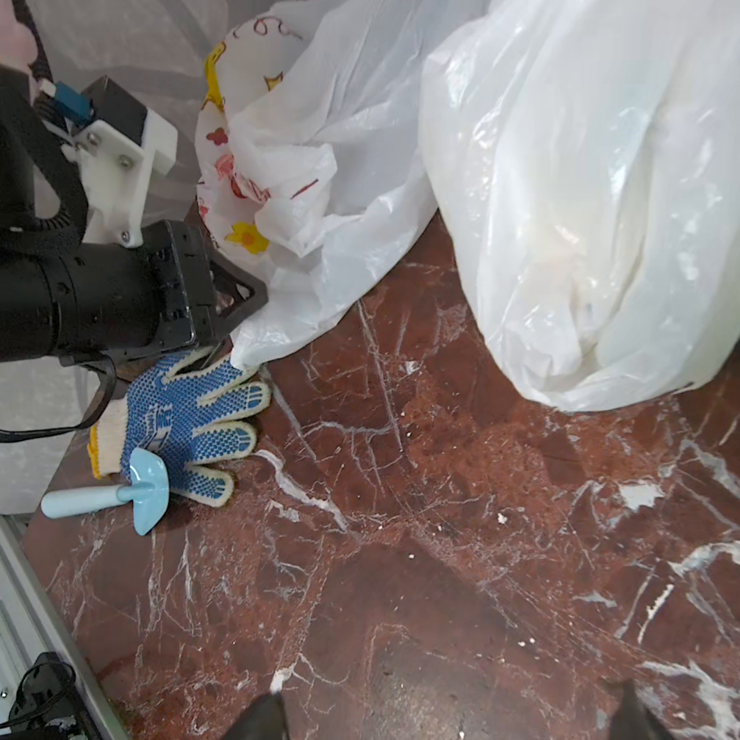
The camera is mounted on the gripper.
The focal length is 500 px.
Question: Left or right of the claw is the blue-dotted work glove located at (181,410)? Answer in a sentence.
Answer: For alignment with the blue-dotted work glove located at (181,410), the direction of travel is left.

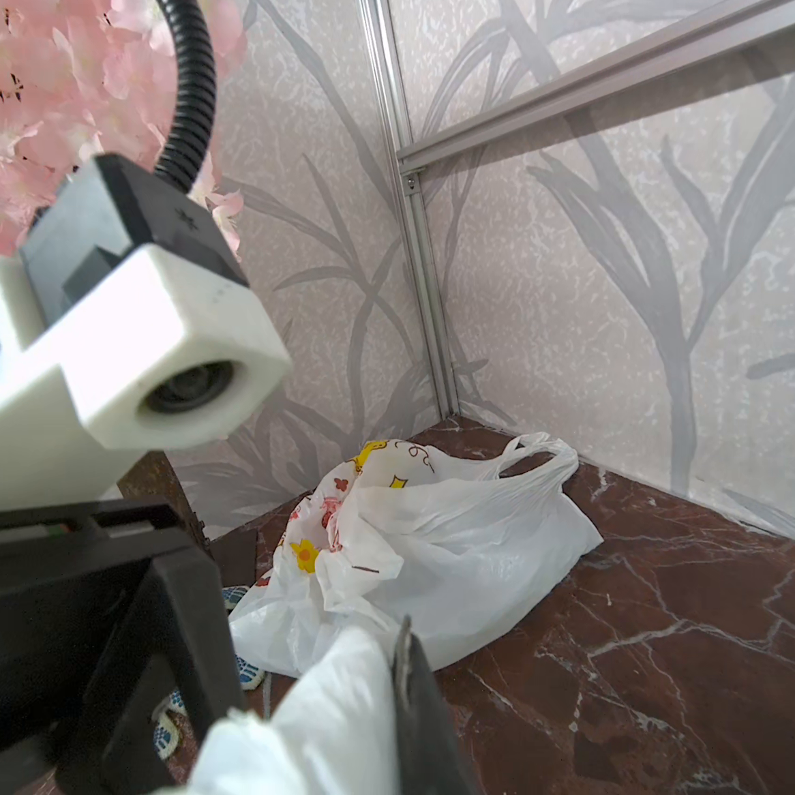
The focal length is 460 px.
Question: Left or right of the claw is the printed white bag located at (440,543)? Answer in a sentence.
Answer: For alignment with the printed white bag located at (440,543), the direction of travel is right.

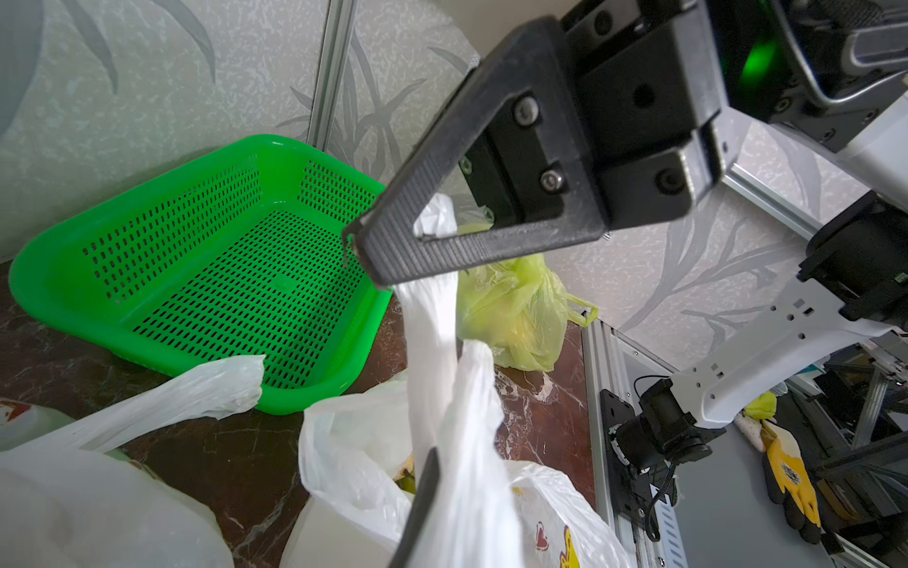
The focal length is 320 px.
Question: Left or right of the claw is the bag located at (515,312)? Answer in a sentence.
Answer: For alignment with the bag located at (515,312), the direction of travel is right.

